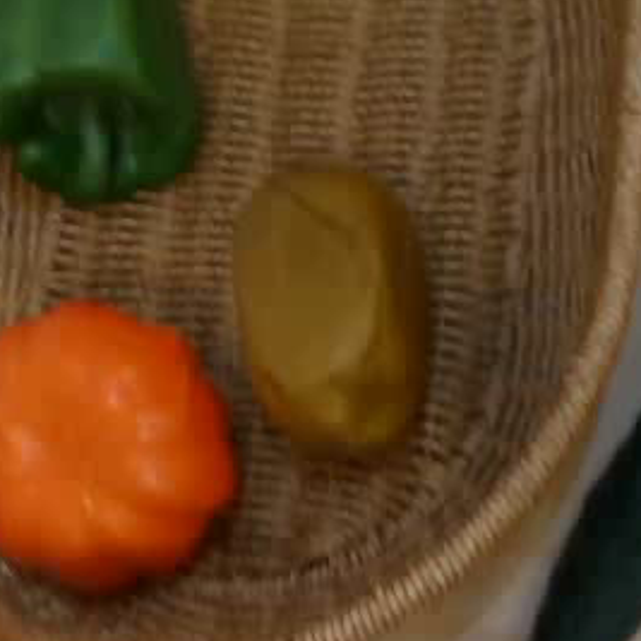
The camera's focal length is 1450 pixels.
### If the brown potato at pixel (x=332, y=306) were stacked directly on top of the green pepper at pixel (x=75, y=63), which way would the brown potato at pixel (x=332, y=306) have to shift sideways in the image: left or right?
left

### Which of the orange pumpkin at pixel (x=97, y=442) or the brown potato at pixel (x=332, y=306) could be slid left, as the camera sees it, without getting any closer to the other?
the orange pumpkin

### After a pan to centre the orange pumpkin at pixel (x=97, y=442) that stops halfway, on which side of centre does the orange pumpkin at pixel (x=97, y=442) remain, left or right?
left

